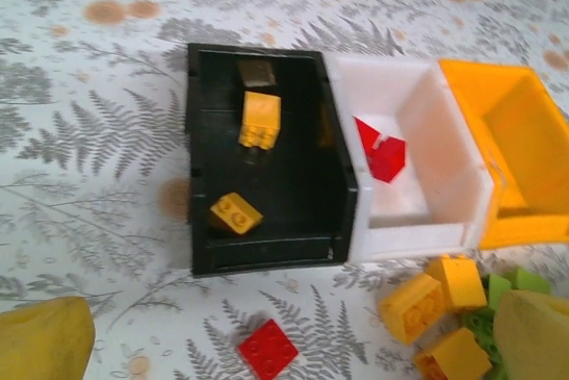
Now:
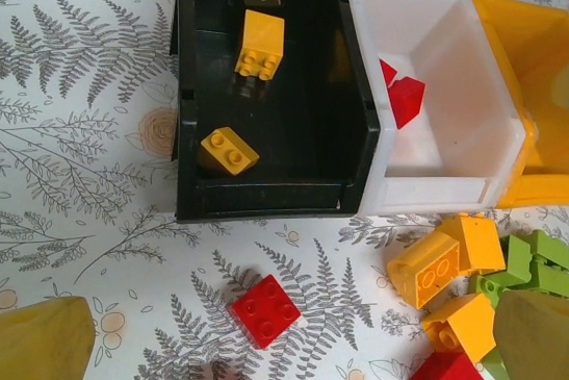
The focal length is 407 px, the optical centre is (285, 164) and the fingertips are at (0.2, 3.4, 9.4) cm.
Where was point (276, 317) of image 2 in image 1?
[277, 356]
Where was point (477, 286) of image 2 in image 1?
[464, 322]
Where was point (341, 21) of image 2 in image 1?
[324, 97]
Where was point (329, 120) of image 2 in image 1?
[320, 181]
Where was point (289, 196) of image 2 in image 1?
[286, 250]
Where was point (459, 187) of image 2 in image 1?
[440, 233]
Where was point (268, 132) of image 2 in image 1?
[270, 194]
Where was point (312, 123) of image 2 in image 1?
[308, 183]
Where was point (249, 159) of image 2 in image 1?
[252, 220]
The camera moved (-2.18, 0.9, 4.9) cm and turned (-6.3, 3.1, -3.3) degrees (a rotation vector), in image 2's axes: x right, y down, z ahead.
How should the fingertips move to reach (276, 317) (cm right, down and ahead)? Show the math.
Match in image 1: (277, 356)
Lens distortion: small
Corrected for the turn = (277, 356) rotated by (6.3, -3.1, 3.3) degrees = (246, 303)
Parallax in x = 246 − 276 = -30 px
Pixels from centre = 246 − 285 = -39 px
Depth = (focal length × move right − pixels from centre × move ahead) ÷ parallax = (407 × (-2.18) − (-39) × 4.9) ÷ (-30) = (-887.26 − (-191.1)) ÷ (-30) = -696.16 ÷ (-30) = 23.2 cm
Right of the camera = (x − centre x) × depth ÷ focal length = (276 − 285) × 23.2 ÷ 407 = -0.5 cm
Down from the camera = (y − centre y) × depth ÷ focal length = (317 − 164) × 23.2 ÷ 407 = 8.7 cm
Offset = (right, down, depth) − fingertips = (-0.5, 8.7, 23.2) − (0.2, 3.4, 9.4) = (-0.7, 5.3, 13.8) cm
Between the fingers? no
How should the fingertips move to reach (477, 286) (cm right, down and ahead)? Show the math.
Match in image 1: (464, 322)
Lens distortion: small
Corrected for the turn = (464, 322) rotated by (6.3, -3.1, 3.3) degrees = (425, 278)
Parallax in x = 425 − 477 = -52 px
Pixels from centre = 425 − 285 = 140 px
Depth = (focal length × move right − pixels from centre × move ahead) ÷ parallax = (407 × (-2.18) − 140 × 4.9) ÷ (-52) = (-887.26 − 686) ÷ (-52) = -1573.26 ÷ (-52) = 30.3 cm
Right of the camera ≈ 14.4 cm
Down from the camera ≈ 9.2 cm
Offset = (right, down, depth) − fingertips = (14.4, 9.2, 30.3) − (0.2, 3.4, 9.4) = (14.2, 5.8, 20.9) cm
Between the fingers? no
